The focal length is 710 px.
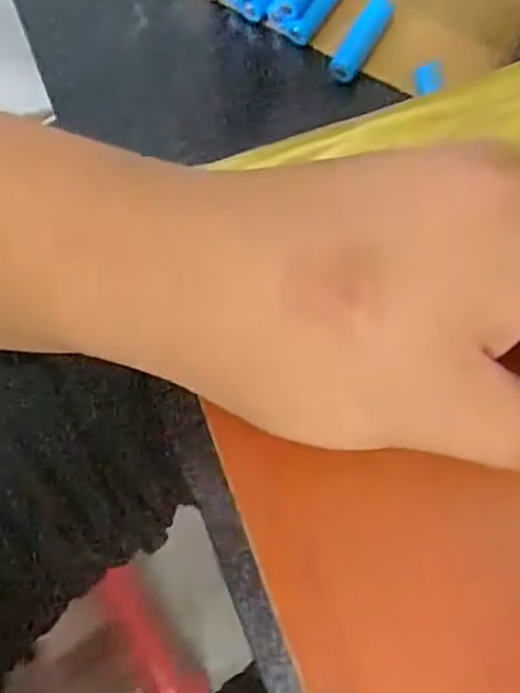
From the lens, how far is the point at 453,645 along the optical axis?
0.192 metres

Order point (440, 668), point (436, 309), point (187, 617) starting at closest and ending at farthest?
point (436, 309) → point (440, 668) → point (187, 617)

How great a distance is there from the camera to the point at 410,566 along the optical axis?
7.76 inches

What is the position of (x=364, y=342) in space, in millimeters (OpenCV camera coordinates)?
(21, -1, 143)

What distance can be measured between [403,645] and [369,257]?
117 mm

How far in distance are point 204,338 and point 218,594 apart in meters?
0.866

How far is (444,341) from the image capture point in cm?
14.0

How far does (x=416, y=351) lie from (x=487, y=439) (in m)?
0.028

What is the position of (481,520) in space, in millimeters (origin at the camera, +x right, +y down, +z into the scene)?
(62, 48, 194)

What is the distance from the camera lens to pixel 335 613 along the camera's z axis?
199 millimetres

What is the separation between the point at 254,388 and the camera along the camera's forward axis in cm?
15.9

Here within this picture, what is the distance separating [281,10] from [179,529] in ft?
2.403

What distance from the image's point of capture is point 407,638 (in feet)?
0.640

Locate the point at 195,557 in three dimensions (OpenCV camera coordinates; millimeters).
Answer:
(-83, 278, 952)

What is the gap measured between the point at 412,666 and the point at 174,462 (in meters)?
0.295

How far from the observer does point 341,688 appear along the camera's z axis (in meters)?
0.195

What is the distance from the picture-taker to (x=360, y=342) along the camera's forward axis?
0.468 ft

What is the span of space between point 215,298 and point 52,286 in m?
0.046

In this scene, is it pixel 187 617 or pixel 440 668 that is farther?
pixel 187 617

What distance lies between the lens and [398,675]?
0.194 metres

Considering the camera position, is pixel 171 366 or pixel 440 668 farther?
pixel 440 668

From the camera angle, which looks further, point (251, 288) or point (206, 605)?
point (206, 605)

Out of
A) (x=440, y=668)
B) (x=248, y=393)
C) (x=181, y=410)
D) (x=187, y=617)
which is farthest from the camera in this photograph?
(x=187, y=617)
